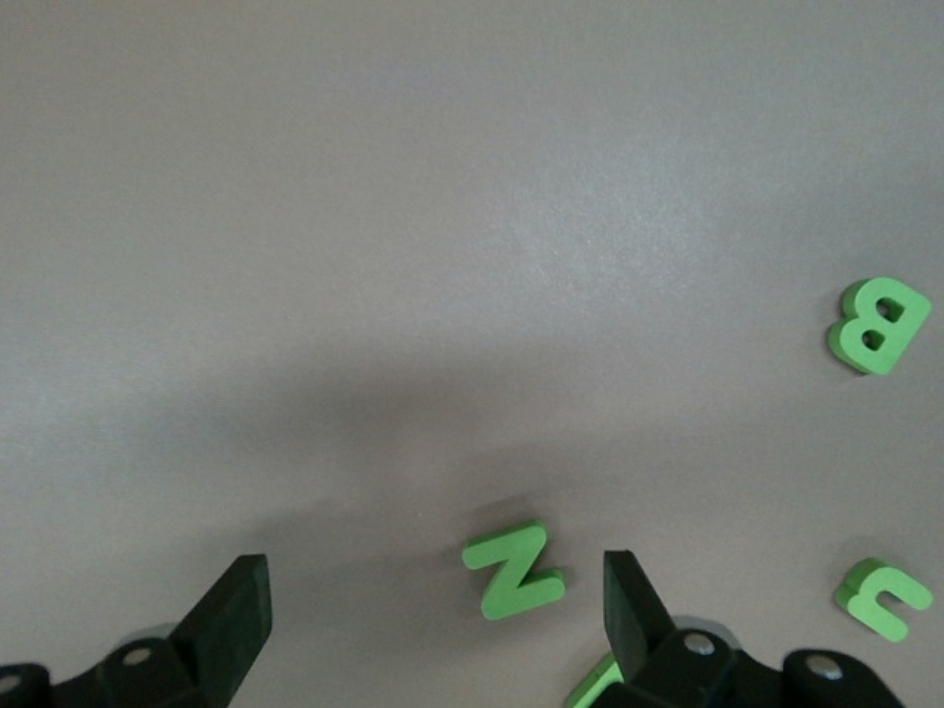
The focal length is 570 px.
Q1. Q: how far are the fingertips from the small green letter @ (887, 313)?
A1. 17.9 cm

